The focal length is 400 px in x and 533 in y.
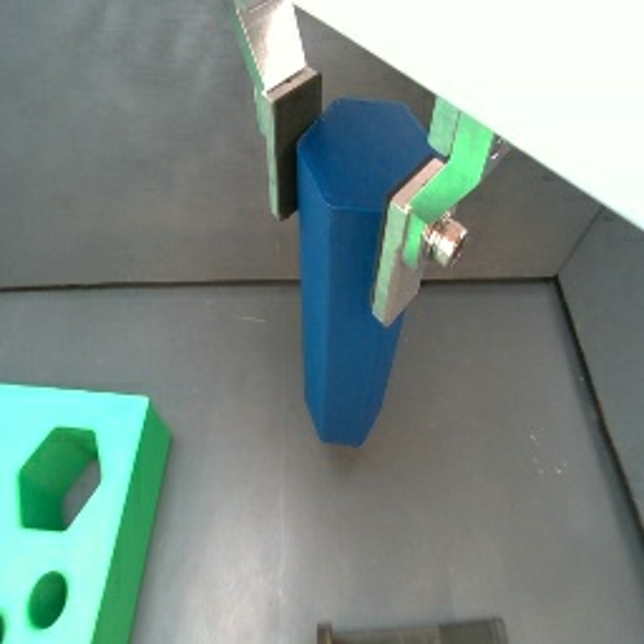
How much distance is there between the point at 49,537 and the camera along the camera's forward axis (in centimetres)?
22.7

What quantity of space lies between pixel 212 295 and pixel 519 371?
0.270m

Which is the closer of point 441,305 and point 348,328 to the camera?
point 348,328

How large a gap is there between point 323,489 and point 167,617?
0.393ft

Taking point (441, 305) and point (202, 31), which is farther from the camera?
point (441, 305)

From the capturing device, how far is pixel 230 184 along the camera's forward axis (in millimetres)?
338

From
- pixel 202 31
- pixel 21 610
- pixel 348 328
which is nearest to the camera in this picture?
pixel 348 328

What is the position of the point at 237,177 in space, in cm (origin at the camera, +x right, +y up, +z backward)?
(-6.6, 9.5, -33.7)

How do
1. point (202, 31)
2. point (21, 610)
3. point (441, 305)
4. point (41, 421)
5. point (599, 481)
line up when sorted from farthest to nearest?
1. point (441, 305)
2. point (202, 31)
3. point (599, 481)
4. point (41, 421)
5. point (21, 610)

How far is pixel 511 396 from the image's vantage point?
0.317 m

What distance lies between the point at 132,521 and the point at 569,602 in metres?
0.286

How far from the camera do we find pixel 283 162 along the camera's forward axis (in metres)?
0.150

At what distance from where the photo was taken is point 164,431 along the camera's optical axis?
29.1 centimetres

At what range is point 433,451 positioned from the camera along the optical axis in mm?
298

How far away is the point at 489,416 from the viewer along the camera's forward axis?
1.016 feet

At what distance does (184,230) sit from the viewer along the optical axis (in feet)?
1.135

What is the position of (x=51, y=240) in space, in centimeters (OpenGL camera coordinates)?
(-23.4, 5.7, -34.8)

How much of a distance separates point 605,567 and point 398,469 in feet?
0.471

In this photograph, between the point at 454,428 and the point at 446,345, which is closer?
the point at 454,428

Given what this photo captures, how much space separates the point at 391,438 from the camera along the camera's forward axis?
30.3cm

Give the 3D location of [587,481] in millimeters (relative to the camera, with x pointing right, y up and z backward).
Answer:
(202, -87, -288)

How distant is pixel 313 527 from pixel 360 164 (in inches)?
7.86

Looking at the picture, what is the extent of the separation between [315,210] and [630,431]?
0.281 meters
